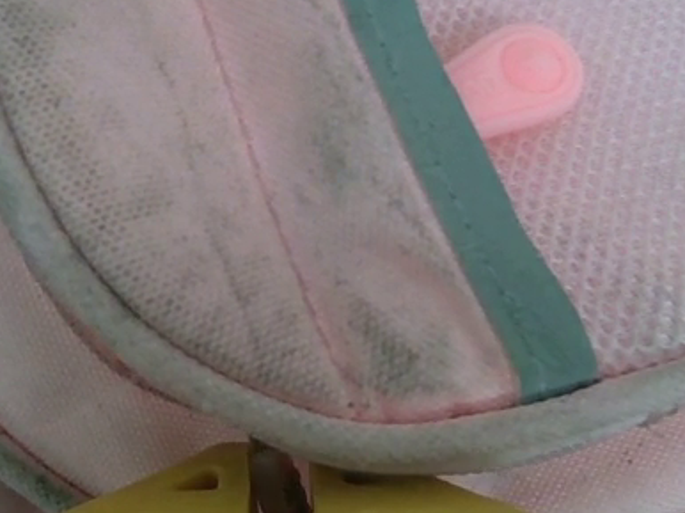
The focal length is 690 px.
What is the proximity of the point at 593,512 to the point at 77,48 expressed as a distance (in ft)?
0.301

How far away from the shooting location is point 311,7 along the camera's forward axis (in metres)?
0.077

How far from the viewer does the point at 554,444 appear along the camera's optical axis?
7.2 centimetres

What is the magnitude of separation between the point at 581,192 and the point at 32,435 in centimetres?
7.7

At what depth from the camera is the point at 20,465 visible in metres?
0.091

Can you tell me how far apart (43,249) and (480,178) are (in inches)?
1.86

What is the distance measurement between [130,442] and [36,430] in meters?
0.013

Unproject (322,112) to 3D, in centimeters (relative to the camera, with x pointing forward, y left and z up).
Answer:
(7.7, 0.2, 1.6)

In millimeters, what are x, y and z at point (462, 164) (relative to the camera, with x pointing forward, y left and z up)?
(74, -13, 10)

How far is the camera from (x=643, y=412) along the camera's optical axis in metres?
0.074

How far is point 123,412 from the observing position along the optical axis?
3.55 inches

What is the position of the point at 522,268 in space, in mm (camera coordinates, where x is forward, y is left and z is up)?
(73, -18, -1)

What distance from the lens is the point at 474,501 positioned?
76mm

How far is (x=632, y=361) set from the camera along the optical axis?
0.075 meters

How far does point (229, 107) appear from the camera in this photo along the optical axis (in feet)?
0.261

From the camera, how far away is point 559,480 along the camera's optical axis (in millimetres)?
99

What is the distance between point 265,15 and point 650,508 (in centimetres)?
8.6
